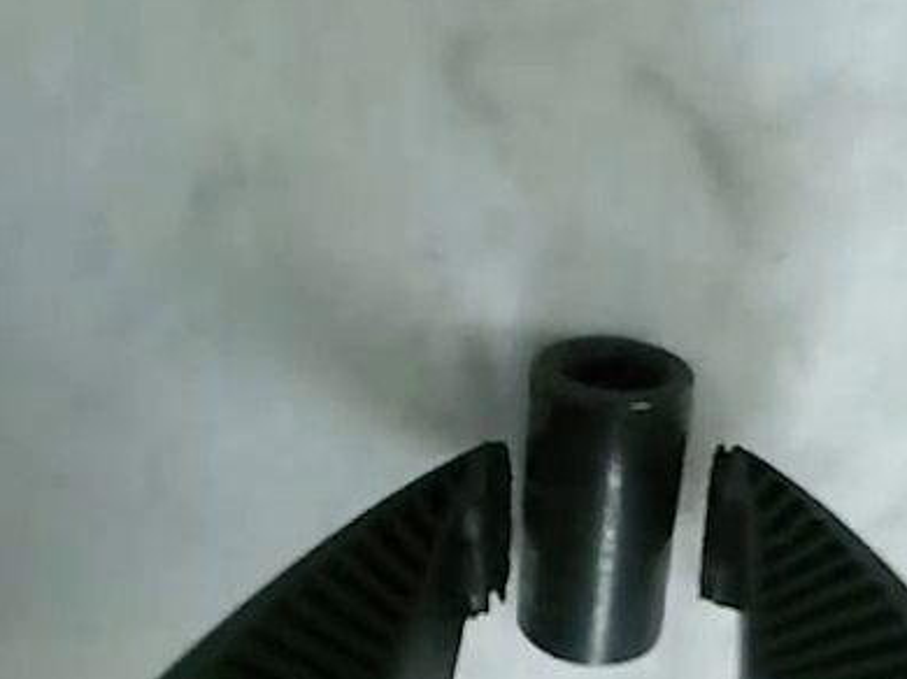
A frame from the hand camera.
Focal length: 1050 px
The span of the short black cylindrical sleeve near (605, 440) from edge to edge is 0.020 m.
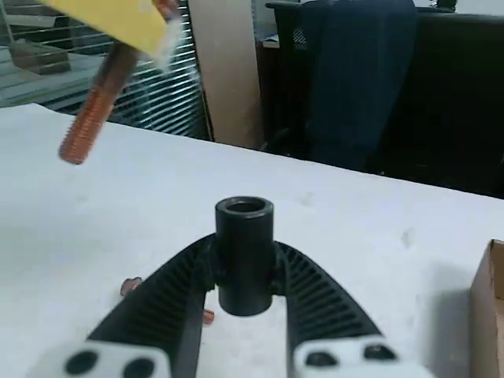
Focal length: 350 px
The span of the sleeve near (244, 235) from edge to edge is 0.020 m.
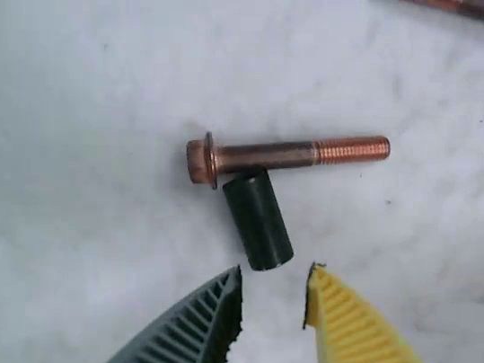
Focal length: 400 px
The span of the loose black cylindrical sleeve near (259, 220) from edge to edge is 0.017 m.
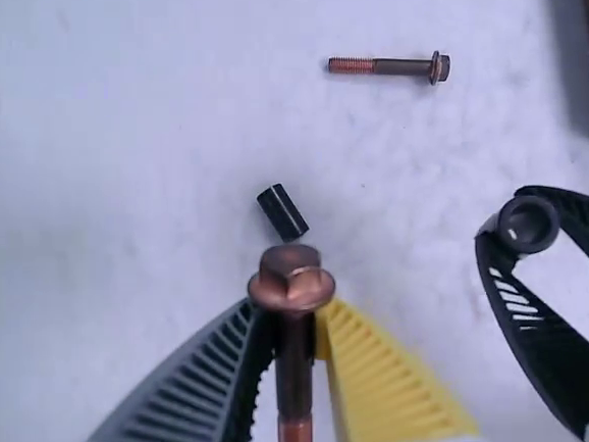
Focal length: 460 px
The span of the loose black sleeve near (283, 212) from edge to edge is 0.017 m.
